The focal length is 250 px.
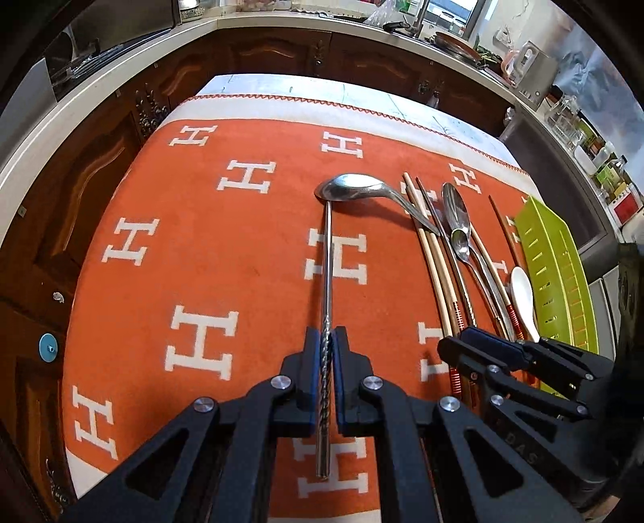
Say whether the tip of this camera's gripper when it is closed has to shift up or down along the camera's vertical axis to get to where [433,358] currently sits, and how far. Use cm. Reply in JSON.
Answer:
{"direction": "down", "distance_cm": 2.9}

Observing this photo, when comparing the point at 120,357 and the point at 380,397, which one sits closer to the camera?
the point at 380,397

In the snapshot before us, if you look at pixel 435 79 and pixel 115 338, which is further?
pixel 435 79

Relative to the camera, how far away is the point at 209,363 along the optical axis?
5.30 inches

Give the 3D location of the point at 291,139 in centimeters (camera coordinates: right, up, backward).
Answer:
(-3.2, 14.3, -24.0)

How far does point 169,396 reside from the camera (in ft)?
0.392

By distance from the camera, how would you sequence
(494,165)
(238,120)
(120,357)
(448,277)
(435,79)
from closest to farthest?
(120,357) < (448,277) < (238,120) < (494,165) < (435,79)

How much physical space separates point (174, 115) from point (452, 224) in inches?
14.47

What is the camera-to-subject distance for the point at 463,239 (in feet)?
0.684

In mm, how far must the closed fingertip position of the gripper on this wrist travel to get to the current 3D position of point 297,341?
27

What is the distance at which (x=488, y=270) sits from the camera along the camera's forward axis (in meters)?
0.208

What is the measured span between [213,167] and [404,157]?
21.3cm

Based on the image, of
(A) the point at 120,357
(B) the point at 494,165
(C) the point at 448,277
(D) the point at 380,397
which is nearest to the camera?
(D) the point at 380,397

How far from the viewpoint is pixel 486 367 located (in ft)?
0.367

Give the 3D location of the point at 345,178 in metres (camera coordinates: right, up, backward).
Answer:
(0.021, 0.079, -0.198)

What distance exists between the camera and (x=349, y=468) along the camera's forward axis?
0.119 m

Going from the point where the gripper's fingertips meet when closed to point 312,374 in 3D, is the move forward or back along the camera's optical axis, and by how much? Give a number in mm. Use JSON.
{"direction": "back", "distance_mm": 47}

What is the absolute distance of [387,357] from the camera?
15.7 cm

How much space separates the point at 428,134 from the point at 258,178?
27.5 cm

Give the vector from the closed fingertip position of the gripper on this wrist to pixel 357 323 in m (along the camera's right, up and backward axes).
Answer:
(0.025, 0.000, -0.034)

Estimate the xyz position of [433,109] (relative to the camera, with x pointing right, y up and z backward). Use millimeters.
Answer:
(233, 338, -392)

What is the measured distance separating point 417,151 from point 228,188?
237 millimetres

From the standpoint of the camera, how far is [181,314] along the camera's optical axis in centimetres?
14.4

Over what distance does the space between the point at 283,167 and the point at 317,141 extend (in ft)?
0.204

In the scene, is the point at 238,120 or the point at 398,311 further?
the point at 238,120

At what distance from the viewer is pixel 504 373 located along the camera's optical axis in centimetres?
10.0

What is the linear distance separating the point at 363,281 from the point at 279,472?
5.68 inches
